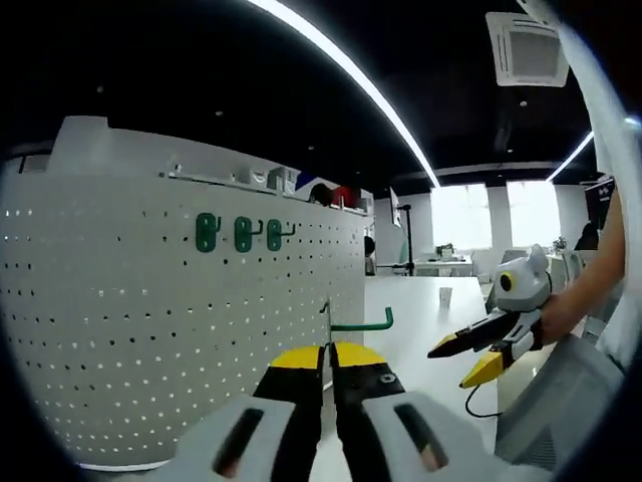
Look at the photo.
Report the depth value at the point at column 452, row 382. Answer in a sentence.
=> The point at column 452, row 382 sits about 0.33 m away.
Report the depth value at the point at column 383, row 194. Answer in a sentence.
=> The point at column 383, row 194 sits about 5.73 m away.
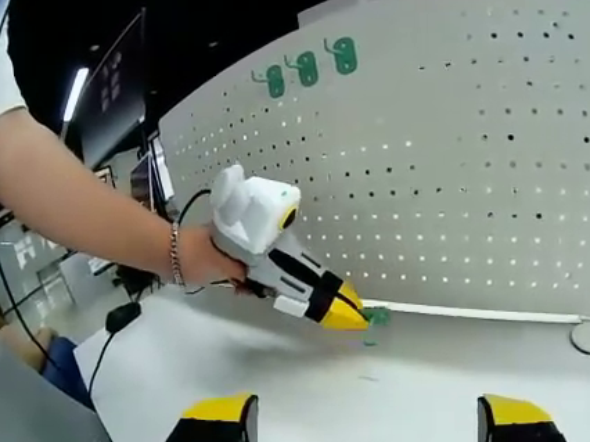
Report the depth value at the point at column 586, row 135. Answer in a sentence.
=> The point at column 586, row 135 sits about 0.16 m away.
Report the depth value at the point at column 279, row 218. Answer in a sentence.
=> The point at column 279, row 218 sits about 0.26 m away.
